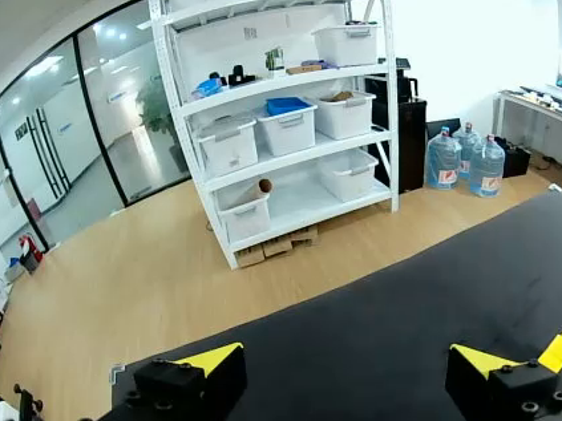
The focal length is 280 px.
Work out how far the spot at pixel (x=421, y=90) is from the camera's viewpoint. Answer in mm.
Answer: I'd estimate 1796 mm.
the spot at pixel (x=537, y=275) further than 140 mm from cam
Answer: Yes
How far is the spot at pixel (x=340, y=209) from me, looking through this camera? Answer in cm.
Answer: 163.4 cm or so.
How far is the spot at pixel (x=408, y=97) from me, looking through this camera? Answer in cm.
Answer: Somewhere near 161.6 cm.
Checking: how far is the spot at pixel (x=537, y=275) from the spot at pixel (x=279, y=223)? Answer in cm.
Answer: Around 136.0 cm.
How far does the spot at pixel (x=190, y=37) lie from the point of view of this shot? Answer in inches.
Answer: Looks like 53.1 in.
